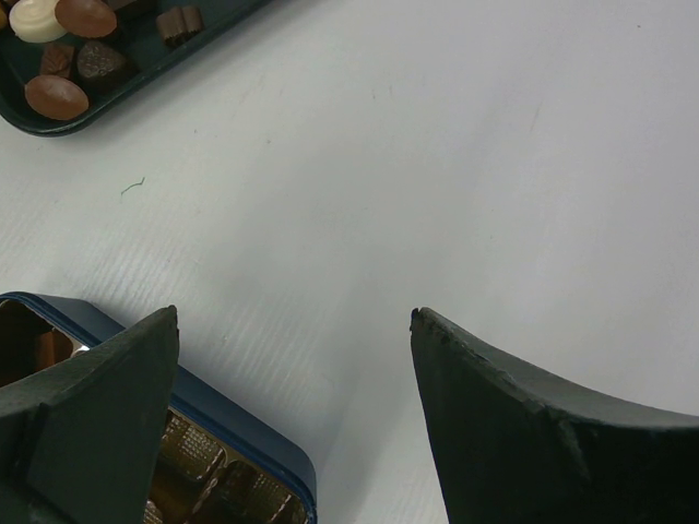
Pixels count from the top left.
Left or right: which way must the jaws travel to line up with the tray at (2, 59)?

left

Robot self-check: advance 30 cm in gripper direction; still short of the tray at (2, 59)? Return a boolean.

false

